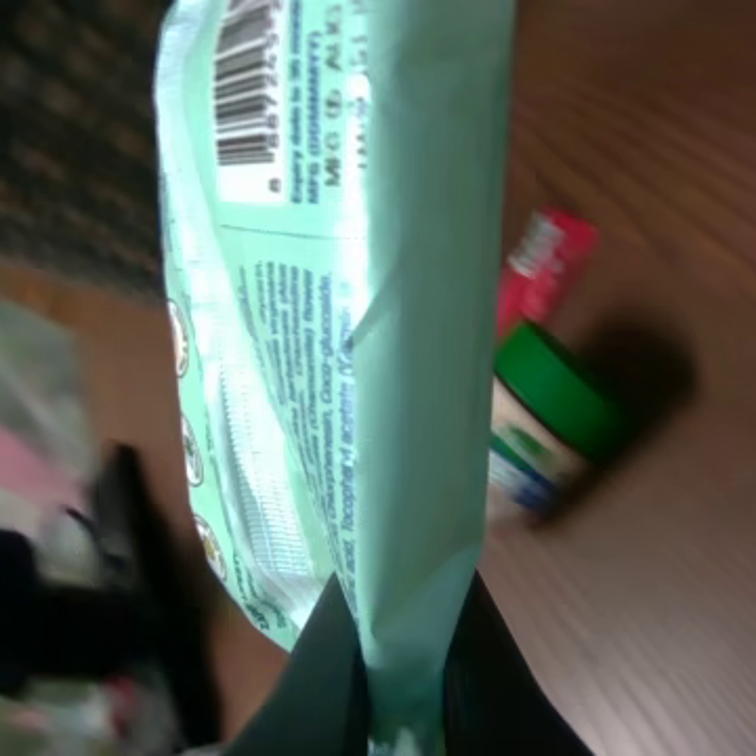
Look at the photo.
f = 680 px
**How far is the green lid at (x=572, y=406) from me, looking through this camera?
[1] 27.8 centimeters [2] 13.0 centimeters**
1

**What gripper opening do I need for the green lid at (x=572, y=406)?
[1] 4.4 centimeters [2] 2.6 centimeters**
2

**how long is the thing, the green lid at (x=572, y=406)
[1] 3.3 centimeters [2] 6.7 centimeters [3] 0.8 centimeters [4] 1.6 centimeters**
2

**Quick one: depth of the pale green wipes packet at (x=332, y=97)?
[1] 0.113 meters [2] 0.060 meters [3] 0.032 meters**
2

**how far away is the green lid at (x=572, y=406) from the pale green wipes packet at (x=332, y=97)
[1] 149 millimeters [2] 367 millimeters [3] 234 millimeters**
3

